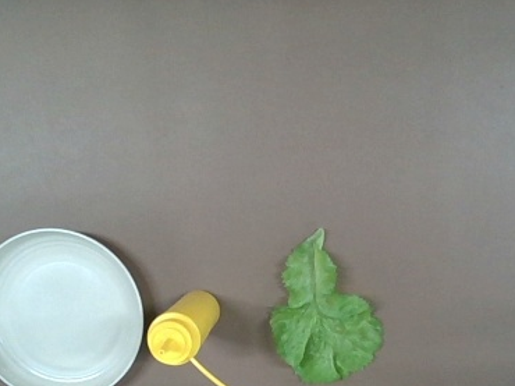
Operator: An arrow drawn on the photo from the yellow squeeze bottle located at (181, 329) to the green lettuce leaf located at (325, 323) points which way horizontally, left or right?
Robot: right
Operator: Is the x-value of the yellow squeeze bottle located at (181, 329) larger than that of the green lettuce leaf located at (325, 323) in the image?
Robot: no
